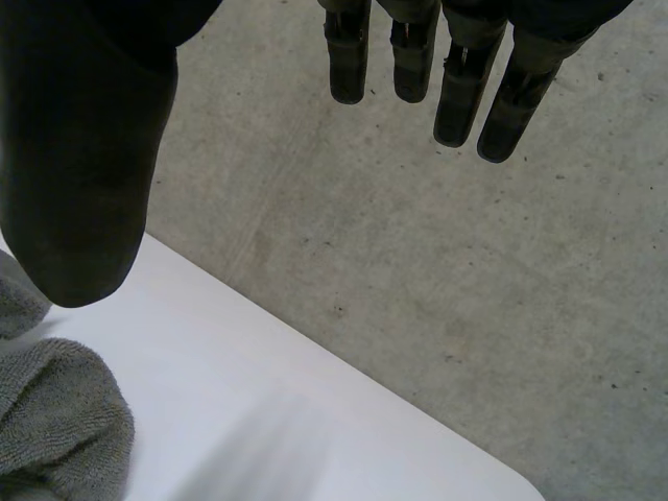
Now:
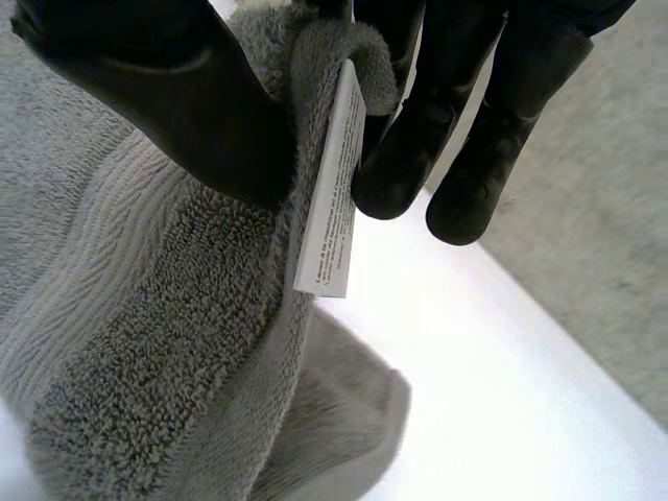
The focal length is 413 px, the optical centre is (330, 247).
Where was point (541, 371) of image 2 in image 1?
[401, 483]
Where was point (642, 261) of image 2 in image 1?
[455, 335]
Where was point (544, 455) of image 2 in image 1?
out of view
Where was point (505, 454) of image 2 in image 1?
out of view
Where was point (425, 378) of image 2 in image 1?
out of view
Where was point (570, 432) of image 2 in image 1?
out of view
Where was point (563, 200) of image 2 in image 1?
[384, 298]
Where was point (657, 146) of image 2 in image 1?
[438, 243]
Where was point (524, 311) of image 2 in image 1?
[379, 412]
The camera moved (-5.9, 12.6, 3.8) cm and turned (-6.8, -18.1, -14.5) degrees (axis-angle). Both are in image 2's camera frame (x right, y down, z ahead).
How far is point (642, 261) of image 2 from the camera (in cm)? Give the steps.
In image 1: (455, 335)
Lens distortion: small
Without the rotation = (455, 335) rotated by (6.8, 18.1, 14.5) degrees = (586, 344)
Shift in y = 344 - 261 = 83 px
Pixels from centre = 344 - 247 = 97 px
Depth = (focal length × move down - pixels from centre × move ahead) / shift = (413 × 12.6 - 97 × 3.8) / 83 = (5203.8 - 368.6) / 83 = 4835.2 / 83 = 58.3 cm
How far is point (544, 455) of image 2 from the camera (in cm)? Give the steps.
In image 1: out of view, so can't triangulate
Depth ≈ 32.9 cm
